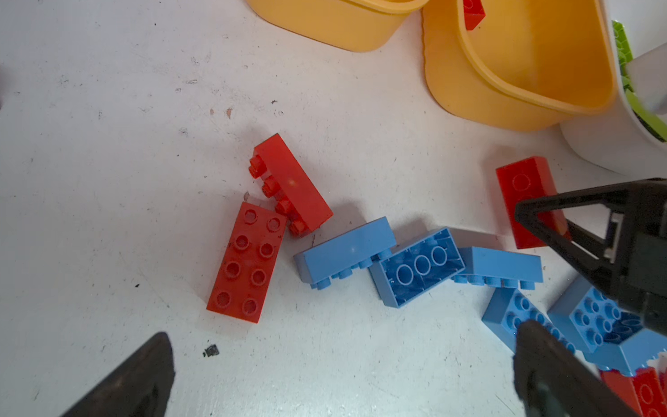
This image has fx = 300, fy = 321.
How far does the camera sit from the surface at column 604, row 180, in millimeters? Roughly 335 millimeters.
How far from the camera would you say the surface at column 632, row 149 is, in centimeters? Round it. Maybe 28 centimeters.
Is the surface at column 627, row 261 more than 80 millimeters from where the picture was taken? Yes
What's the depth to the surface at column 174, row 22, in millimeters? 217 millimeters, roughly.
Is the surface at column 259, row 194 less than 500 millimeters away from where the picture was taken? Yes
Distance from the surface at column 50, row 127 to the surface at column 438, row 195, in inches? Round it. About 11 inches.
